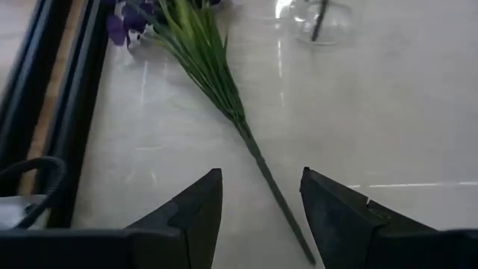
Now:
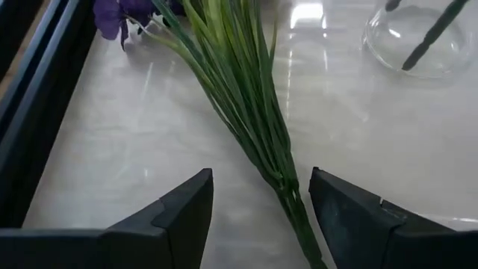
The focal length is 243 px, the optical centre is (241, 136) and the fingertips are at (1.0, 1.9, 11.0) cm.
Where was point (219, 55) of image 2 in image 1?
[192, 48]
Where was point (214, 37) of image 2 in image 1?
[186, 36]
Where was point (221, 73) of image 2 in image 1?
[193, 58]
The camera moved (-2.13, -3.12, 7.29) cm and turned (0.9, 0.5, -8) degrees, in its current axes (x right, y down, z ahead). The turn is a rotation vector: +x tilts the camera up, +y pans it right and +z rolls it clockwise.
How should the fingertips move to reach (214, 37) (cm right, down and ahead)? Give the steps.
Match in image 1: (186, 36)
Lens distortion: small
Without the rotation = (186, 36) rotated by (-0.9, -0.5, 8) degrees = (198, 33)
Shift in x = 198 - 214 = -16 px
Pixels from centre = 198 - 241 = -43 px
Depth = (focal length * move right - pixels from centre * move ahead) / shift = (243 * (-2.13) - (-43) * 7.29) / (-16) = (-517.59 - (-313.47)) / (-16) = -204.12 / (-16) = 12.8 cm
Right of the camera = (x - centre x) * depth / focal length = (214 - 241) * 12.8 / 243 = -1.4 cm
Down from the camera = (y - centre y) * depth / focal length = (37 - 136) * 12.8 / 243 = -5.2 cm
Offset = (right, down, depth) - fingertips = (-1.4, -5.2, 12.8) - (1.0, 1.9, 11.0) = (-2.4, -7.1, 1.8) cm
If I closed now, would that point be between the fingertips? no
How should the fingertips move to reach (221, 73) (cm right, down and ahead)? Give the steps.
Match in image 1: (193, 58)
Lens distortion: small
Without the rotation = (193, 58) rotated by (-0.9, -0.5, 8) degrees = (202, 56)
Shift in x = 202 - 221 = -19 px
Pixels from centre = 202 - 241 = -39 px
Depth = (focal length * move right - pixels from centre * move ahead) / shift = (243 * (-2.13) - (-39) * 7.29) / (-19) = (-517.59 - (-284.31)) / (-19) = -233.28 / (-19) = 12.3 cm
Right of the camera = (x - centre x) * depth / focal length = (221 - 241) * 12.3 / 243 = -1.0 cm
Down from the camera = (y - centre y) * depth / focal length = (73 - 136) * 12.3 / 243 = -3.2 cm
Offset = (right, down, depth) - fingertips = (-1.0, -3.2, 12.3) - (1.0, 1.9, 11.0) = (-2.0, -5.1, 1.3) cm
If I closed now, would that point be between the fingertips? no
